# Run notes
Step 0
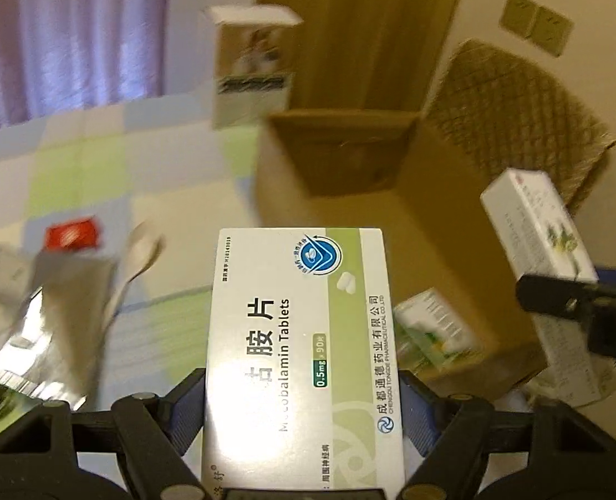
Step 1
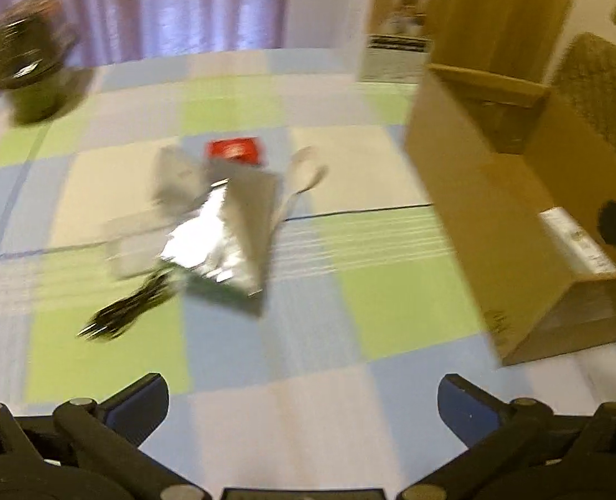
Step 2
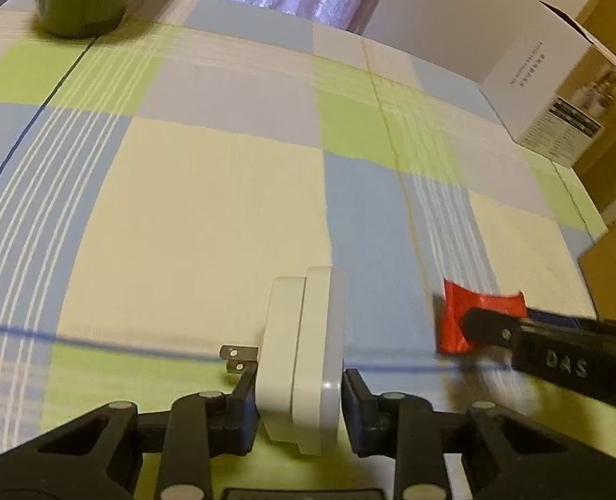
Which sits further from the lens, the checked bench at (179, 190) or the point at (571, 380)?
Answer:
checked bench at (179, 190)
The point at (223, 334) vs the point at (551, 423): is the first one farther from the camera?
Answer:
No
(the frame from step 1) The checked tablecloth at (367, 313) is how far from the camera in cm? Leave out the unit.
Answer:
37.0
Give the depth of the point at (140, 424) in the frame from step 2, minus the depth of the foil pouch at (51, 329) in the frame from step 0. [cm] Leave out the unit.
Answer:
-20.4
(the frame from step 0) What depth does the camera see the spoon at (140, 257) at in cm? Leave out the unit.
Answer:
43.1
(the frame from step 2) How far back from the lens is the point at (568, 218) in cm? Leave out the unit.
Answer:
43.3
